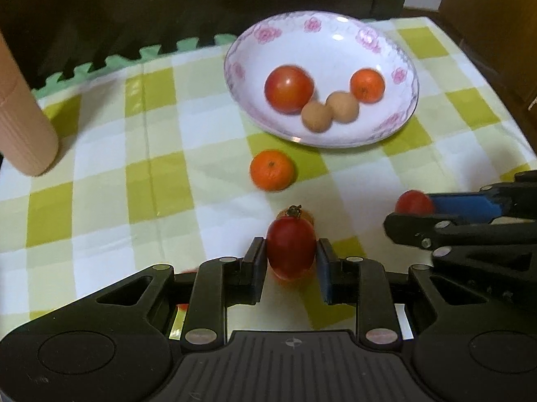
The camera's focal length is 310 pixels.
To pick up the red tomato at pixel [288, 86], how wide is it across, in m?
0.040 meters
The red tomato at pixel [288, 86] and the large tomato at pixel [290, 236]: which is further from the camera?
the red tomato
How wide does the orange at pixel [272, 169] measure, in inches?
1.4 inches
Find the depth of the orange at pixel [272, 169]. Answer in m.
0.228 meters
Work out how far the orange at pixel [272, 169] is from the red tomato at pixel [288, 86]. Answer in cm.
7.2 centimeters
